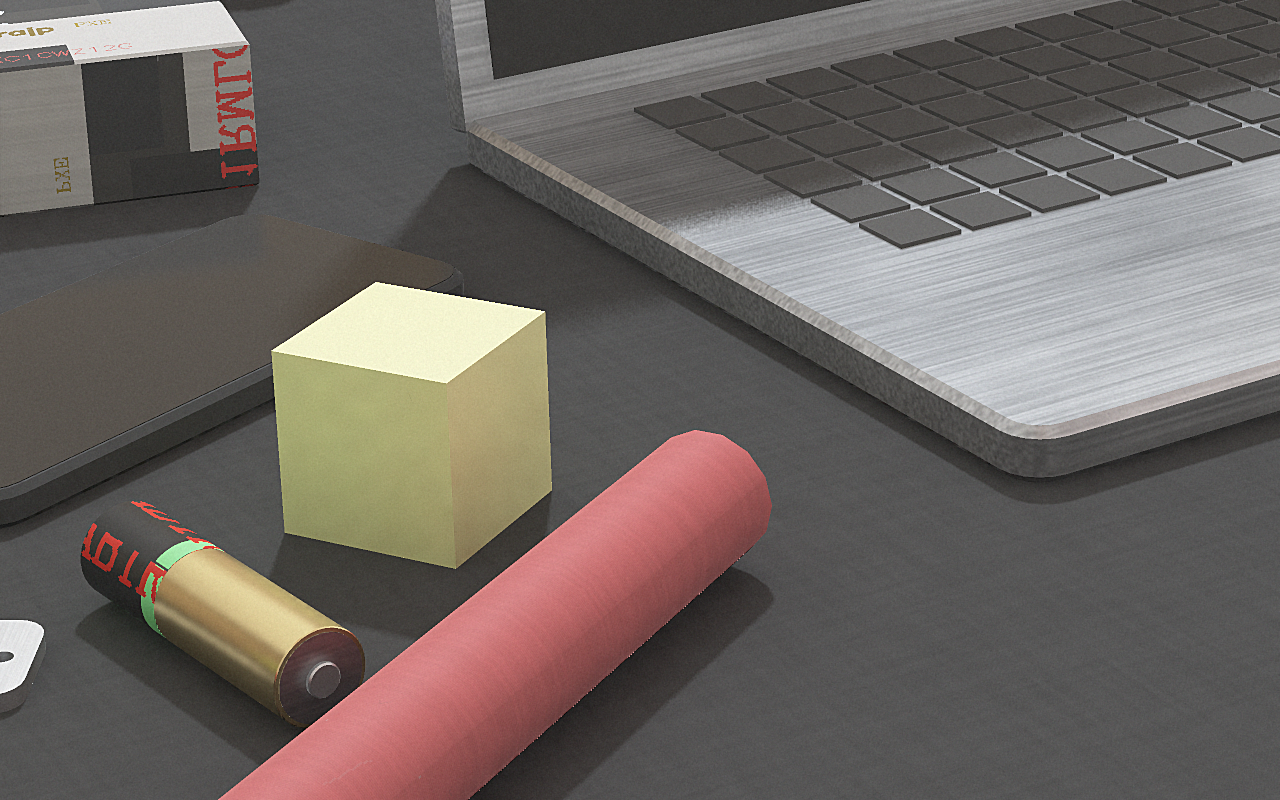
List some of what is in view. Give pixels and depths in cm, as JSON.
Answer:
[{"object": "cube", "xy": [413, 423], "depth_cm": 62.4}]

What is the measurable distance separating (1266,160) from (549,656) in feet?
0.96

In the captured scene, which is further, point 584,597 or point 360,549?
point 360,549

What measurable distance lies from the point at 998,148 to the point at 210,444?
21.4 centimetres

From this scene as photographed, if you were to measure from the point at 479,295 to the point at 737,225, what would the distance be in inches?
2.31

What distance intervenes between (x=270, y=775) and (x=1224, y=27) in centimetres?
44.1

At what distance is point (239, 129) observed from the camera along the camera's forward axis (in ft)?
2.68

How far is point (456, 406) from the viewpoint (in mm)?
622

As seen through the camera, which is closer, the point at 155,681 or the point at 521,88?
the point at 155,681

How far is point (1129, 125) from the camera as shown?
80.8 cm

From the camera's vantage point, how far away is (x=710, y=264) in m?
0.74

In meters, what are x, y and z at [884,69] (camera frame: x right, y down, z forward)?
(0.060, -0.082, 0.851)

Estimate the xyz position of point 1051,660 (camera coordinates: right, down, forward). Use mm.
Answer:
(71, 45, 594)

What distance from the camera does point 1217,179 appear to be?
776mm

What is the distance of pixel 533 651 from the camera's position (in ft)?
1.83

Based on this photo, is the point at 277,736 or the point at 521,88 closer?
the point at 277,736

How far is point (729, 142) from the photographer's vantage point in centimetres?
80.4

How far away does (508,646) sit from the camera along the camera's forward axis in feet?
1.82
